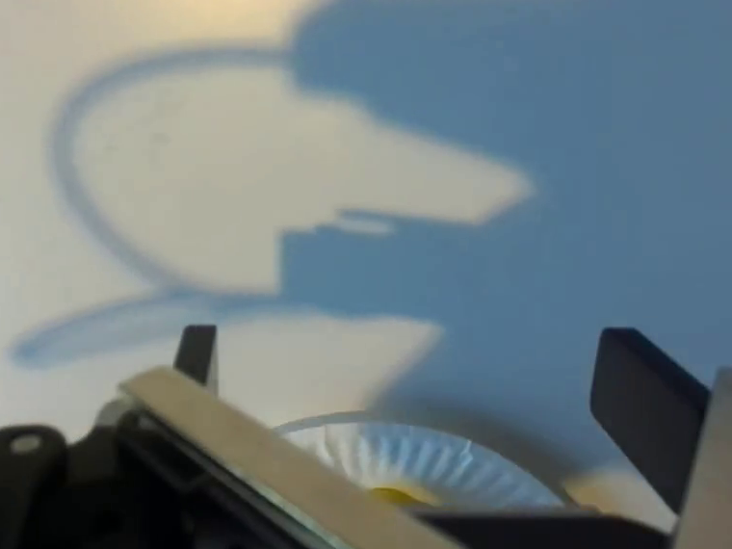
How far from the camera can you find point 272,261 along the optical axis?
286 mm

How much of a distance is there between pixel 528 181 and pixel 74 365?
0.680ft

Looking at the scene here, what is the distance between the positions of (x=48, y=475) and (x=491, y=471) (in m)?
0.248

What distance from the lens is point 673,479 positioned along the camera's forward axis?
130 millimetres

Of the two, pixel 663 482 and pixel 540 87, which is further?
pixel 540 87

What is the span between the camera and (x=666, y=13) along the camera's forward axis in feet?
0.824

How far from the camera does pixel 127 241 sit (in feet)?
0.924

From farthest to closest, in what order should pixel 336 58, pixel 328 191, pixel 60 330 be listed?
1. pixel 60 330
2. pixel 328 191
3. pixel 336 58

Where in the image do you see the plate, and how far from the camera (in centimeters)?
[436,455], 31.4 centimeters

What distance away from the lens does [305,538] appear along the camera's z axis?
0.084 meters

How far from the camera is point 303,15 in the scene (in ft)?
0.814

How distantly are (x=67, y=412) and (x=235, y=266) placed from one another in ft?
0.363

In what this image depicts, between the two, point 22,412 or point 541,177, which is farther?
point 22,412

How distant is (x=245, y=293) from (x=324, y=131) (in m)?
0.076

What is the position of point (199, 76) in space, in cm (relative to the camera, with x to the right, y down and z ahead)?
(-6.2, -7.4, 25.6)

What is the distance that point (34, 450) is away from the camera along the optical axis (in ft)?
0.322

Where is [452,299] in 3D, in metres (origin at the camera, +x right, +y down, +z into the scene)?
(0.034, 0.010, 0.294)

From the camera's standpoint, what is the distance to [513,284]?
0.291 m
